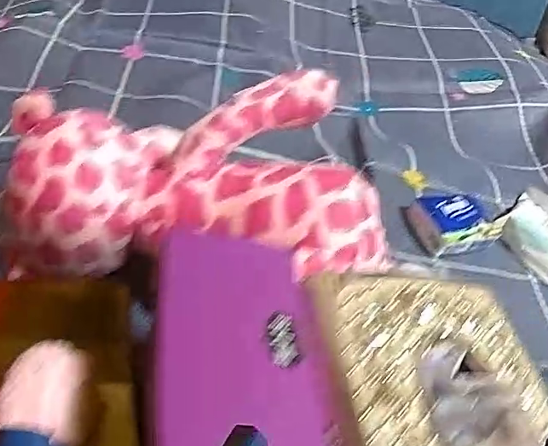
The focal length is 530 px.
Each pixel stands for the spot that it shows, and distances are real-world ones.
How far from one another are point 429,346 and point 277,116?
16.0 cm

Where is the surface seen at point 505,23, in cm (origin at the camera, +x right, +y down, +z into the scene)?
(46.7, -44.5, 98.9)

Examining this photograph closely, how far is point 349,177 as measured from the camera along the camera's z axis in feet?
0.934

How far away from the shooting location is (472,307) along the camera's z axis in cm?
24.4

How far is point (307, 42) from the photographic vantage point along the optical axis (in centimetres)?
71.1

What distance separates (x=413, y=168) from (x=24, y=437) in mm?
422

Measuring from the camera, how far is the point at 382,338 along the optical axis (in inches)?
8.45

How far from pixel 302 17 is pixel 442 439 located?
681 millimetres

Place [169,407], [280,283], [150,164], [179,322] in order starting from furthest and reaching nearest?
[150,164] > [280,283] > [179,322] > [169,407]

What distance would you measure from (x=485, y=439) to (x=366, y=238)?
0.126m

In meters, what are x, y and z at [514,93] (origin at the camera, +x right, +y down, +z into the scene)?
(0.326, -0.191, 0.667)

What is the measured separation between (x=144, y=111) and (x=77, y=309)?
0.263 m

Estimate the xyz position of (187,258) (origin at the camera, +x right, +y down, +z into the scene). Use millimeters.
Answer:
(-35, 14, 208)

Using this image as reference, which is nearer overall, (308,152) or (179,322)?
(179,322)

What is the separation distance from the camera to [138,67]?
56.1 cm

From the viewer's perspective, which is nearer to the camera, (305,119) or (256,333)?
(256,333)

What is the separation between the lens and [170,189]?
0.289m

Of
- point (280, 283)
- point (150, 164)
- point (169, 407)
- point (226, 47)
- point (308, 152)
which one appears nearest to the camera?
point (169, 407)

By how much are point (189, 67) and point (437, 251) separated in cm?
35.0

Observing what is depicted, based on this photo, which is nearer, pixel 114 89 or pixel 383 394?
pixel 383 394

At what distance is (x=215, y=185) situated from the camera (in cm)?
28.7

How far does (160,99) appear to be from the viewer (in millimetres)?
521

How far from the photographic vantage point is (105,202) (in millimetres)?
281
